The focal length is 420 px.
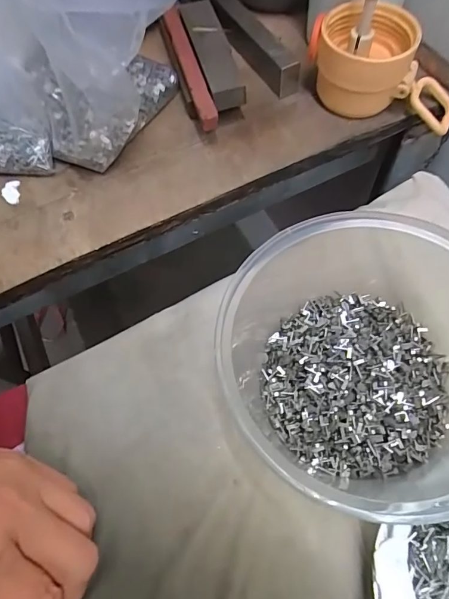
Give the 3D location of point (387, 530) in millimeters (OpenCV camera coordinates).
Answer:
(75, 106, 190)

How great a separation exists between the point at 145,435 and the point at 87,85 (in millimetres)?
214

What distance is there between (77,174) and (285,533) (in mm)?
263

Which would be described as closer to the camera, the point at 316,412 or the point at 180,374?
the point at 316,412

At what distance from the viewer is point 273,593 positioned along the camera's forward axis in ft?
0.653

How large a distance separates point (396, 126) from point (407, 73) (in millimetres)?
35

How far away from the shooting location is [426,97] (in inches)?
12.11

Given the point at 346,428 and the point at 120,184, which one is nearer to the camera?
the point at 346,428

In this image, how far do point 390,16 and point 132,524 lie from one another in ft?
1.125

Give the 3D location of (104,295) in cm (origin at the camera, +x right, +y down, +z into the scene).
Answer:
(-9.6, -0.3, 33.8)

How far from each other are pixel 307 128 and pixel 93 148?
5.94 inches

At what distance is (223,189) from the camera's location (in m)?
0.287

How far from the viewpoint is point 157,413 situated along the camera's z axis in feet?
0.814

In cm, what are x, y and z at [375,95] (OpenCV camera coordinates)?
(10.4, -14.0, 28.9)

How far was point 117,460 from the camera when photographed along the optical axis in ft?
0.771

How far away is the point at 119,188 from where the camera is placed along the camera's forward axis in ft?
0.966

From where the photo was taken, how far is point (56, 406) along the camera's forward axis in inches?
10.08

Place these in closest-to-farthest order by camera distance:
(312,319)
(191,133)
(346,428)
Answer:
1. (346,428)
2. (312,319)
3. (191,133)

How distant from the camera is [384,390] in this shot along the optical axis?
0.725ft

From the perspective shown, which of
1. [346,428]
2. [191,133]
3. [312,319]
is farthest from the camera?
[191,133]

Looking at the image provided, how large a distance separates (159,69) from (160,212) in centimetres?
12.6

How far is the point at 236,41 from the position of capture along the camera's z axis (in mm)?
318

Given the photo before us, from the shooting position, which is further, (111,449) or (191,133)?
(191,133)
